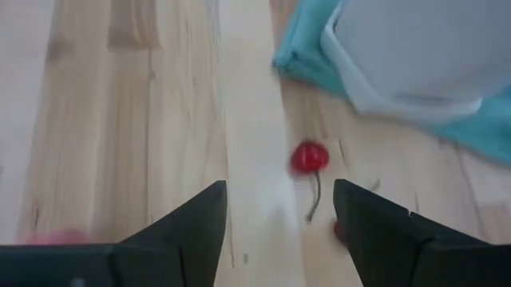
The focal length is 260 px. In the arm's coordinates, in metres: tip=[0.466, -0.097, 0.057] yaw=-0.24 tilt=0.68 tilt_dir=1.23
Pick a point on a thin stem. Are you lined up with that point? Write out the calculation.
Thin stem: at (309, 216)
Spot straight below the gripper: (264, 204)
Gap right in the image ≈ 0.031 m
Gap up in the image ≈ -0.008 m
Image right, in the arm's axes = (cos(yaw), sin(yaw)) = (cos(-0.24), sin(-0.24)) = (0.971, -0.238)
Image up, in the arm's axes = (-sin(yaw), cos(yaw)) = (0.238, 0.971)
Move = gap right · image right + gap up · image up = 0.031 · (0.971, -0.238) + (-0.008) · (0.238, 0.971) = (0.028, -0.015) m
Goal = tip + move = (0.466, -0.097) + (0.028, -0.015) = (0.494, -0.112) m
Length of the move = √(0.028² + (-0.015)²) = 0.032 m
Lined up (within 0.02 m)? 0.032 ≥ 0.02, so no
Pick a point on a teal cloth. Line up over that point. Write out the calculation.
Teal cloth: at (481, 131)
Spot straight below the gripper: (264, 204)
Gap right in the image ≈ 0.158 m
Gap up in the image ≈ 0.051 m
Image right, in the arm's axes = (cos(yaw), sin(yaw)) = (cos(-0.24), sin(-0.24)) = (0.971, -0.238)
Image up, in the arm's axes = (-sin(yaw), cos(yaw)) = (0.238, 0.971)
Move = gap right · image right + gap up · image up = 0.158 · (0.971, -0.238) + 0.051 · (0.238, 0.971) = (0.166, 0.012) m
Goal = tip + move = (0.466, -0.097) + (0.166, 0.012) = (0.632, -0.085) m
Length of the move = √(0.166² + 0.012²) = 0.166 m
Already lined up (within 0.02 m)? 0.166 ≥ 0.02, so no
